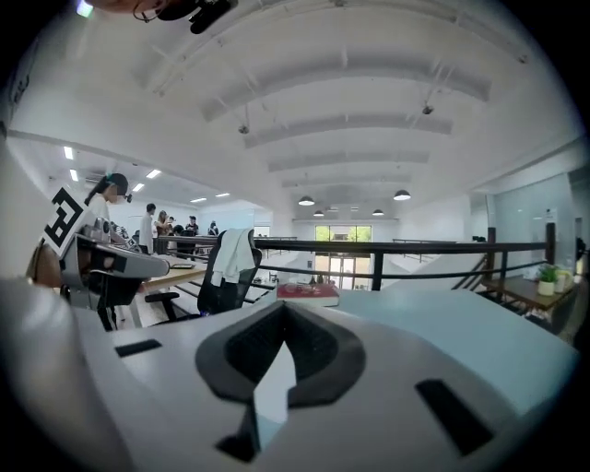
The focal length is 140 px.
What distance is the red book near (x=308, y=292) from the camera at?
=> approx. 1.9ft
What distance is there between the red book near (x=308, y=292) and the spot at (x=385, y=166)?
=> approx. 17.2ft
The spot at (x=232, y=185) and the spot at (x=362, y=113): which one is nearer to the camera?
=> the spot at (x=362, y=113)
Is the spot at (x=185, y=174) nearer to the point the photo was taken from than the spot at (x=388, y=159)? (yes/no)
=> yes
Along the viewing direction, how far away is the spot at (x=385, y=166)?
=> approx. 12.7ft
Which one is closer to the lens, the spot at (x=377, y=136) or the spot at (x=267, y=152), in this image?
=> the spot at (x=377, y=136)
